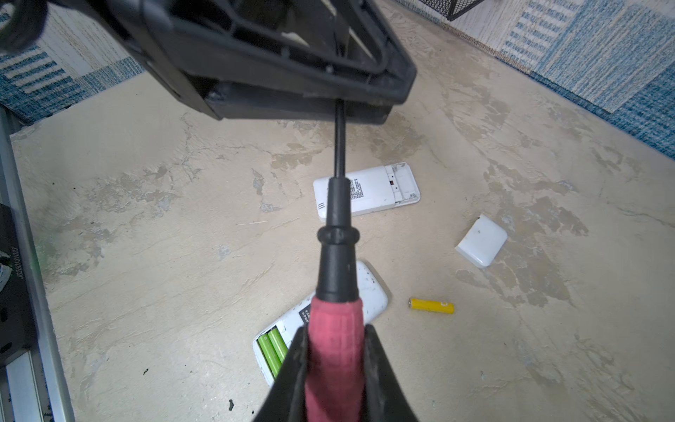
Depth estimate for the surface at <355, 68>, please. Answer in metres. Digits only.
Answer:
0.085
what depth is the surface at <130, 159> at
Answer in metres. Digits only.
Answer:
0.342
Which of the remote at <368, 292> and the screwdriver at <338, 204> is at the front, depth-wise?
Answer:
screwdriver
What is the Euclidean distance between the batteries at <271, 352> and the remote at <368, 292> in metres? Digits only.
Answer:
0.105
What is the distance between the surface at <355, 68> and the screwdriver at <338, 204>, measured point to point in metres? Digits only.
Answer:
0.046
From the camera's point of view, how much farther is the surface at <195, 147> than the batteries at <271, 352> in metres? Digits only.
Answer:
0.127
What's the distance between the surface at <195, 147> and the surface at <592, 160> in metres? Digits only.
Answer:
0.555
